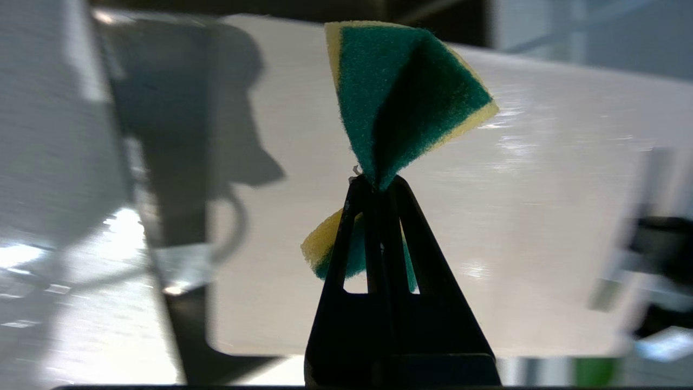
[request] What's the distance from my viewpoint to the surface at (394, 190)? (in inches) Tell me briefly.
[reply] 5 in or so.
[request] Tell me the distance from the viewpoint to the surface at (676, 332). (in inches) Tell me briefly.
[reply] 12 in or so.
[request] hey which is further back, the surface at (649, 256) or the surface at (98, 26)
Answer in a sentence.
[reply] The farther one is the surface at (649, 256).
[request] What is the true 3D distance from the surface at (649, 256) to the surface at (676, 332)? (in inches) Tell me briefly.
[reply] Roughly 3 in.
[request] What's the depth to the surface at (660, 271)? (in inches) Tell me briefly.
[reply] Depth: 12 in.
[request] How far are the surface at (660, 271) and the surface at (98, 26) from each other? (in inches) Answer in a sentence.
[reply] That's roughly 19 in.
